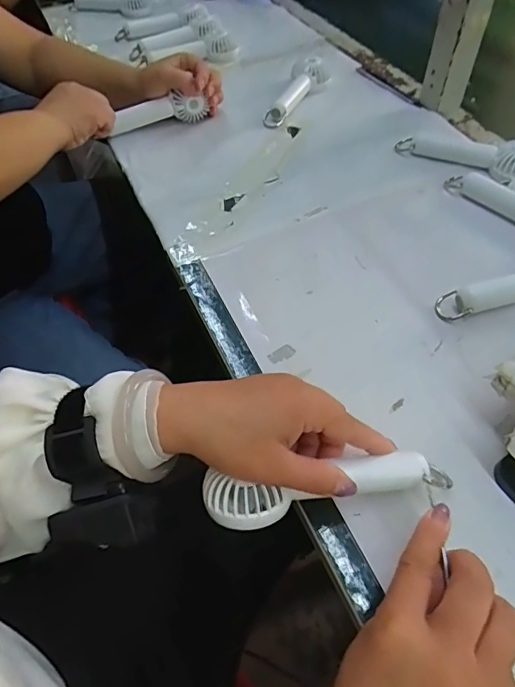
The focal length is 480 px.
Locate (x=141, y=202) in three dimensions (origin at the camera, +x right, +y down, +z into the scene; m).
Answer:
(-0.133, -0.162, 0.552)

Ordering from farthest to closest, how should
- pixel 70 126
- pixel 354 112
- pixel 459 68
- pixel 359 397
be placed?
pixel 354 112 > pixel 459 68 > pixel 70 126 > pixel 359 397

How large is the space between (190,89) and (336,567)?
573mm

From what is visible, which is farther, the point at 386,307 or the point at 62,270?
the point at 62,270

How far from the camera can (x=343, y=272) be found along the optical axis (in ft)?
1.551

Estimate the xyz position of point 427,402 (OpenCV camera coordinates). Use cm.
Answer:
(13.5, 4.7, 38.3)

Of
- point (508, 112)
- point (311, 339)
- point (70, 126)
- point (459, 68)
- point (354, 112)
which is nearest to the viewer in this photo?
point (311, 339)

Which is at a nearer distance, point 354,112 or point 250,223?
point 250,223

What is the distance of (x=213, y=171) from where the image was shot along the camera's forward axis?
22.68 inches

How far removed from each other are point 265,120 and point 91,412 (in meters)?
0.497

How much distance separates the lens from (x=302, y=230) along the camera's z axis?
0.514 metres

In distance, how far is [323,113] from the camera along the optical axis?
26.11 inches

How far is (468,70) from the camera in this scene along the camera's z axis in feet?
1.997

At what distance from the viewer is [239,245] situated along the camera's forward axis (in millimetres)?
501

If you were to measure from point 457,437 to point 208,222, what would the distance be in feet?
1.087

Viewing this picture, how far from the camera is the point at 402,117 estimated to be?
64.0cm

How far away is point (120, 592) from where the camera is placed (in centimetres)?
47.4

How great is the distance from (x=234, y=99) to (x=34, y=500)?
580mm

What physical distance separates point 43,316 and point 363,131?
50.8 centimetres

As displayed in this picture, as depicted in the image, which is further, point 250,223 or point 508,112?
point 508,112

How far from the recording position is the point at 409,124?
0.625 m

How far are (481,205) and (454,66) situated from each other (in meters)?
0.206

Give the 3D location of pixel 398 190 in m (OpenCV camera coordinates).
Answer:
(0.164, -0.178, 0.560)
